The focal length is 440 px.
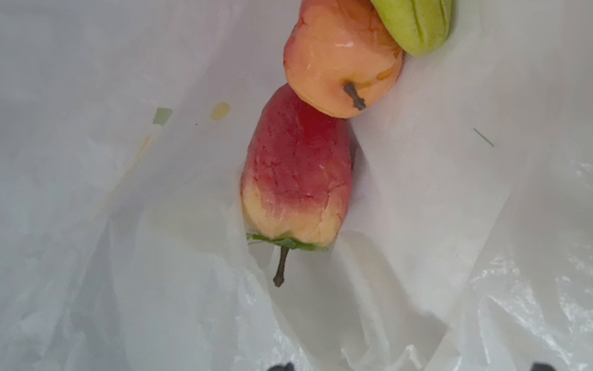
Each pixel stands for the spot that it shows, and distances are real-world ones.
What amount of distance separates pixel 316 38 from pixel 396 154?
57 millimetres

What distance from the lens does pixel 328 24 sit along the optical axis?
0.159 metres

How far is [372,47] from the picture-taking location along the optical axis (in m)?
0.159

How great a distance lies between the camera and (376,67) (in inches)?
6.41

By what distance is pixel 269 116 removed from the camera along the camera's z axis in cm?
19.3

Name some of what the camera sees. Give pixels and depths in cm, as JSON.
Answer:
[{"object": "orange-red stemmed fruit", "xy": [338, 49], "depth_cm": 16.0}, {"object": "red fruit", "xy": [297, 165], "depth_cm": 18.6}]

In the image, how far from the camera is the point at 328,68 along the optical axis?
16.5 cm

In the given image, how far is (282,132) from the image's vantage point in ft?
0.615

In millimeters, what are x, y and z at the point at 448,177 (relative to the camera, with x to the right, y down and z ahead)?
(59, -3, 162)

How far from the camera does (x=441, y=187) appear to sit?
165 millimetres

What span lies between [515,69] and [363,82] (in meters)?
0.057

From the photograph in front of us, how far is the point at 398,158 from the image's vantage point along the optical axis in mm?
182

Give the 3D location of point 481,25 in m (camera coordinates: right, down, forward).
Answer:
(0.066, -0.053, 0.141)

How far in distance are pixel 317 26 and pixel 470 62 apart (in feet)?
0.192
